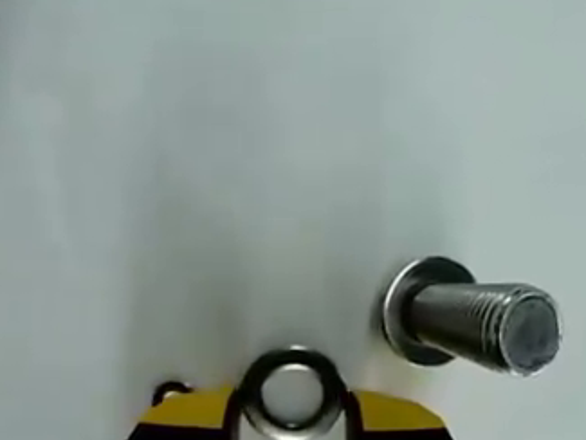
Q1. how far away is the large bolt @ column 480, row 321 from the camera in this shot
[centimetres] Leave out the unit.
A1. 7.0

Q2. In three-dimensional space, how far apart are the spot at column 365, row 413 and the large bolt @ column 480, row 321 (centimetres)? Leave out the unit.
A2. 4.0

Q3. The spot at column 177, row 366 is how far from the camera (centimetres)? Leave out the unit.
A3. 12.3

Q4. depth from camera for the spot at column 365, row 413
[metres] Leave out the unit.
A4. 0.089

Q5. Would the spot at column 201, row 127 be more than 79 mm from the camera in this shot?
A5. Yep

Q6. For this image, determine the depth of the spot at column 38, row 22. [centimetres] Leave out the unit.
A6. 14.6

